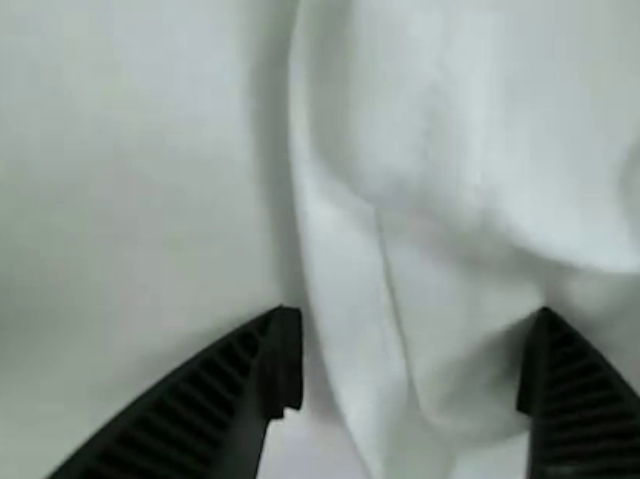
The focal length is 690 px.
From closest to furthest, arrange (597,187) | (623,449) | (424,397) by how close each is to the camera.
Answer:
1. (623,449)
2. (597,187)
3. (424,397)

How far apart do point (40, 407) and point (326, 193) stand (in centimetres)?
6.9

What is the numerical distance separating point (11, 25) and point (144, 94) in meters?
0.022

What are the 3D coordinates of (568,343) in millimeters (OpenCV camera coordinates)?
(41, 17, 115)

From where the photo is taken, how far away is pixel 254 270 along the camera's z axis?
127mm

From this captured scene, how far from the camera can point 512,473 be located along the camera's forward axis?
135 mm

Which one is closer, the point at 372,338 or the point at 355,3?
the point at 355,3

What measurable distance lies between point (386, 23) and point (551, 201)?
38mm

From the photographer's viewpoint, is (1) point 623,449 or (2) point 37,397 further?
(2) point 37,397

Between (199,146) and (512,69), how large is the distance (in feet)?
0.169

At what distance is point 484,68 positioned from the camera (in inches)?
3.96

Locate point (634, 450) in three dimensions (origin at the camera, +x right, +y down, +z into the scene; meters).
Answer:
(0.040, 0.027, 0.088)

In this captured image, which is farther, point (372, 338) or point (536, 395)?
point (372, 338)

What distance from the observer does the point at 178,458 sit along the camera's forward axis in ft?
0.298

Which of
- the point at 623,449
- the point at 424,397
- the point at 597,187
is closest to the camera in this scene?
the point at 623,449

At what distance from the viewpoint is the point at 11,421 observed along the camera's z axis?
13.4 centimetres

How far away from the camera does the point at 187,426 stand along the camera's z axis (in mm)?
98

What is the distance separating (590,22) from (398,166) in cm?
3.5

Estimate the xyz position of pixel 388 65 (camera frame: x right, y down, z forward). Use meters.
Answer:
(0.010, -0.026, 0.101)

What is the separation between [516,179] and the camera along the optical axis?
10.6cm

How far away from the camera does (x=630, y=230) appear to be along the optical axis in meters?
0.111

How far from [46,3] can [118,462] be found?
7.0cm

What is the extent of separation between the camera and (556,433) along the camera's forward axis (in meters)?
0.092
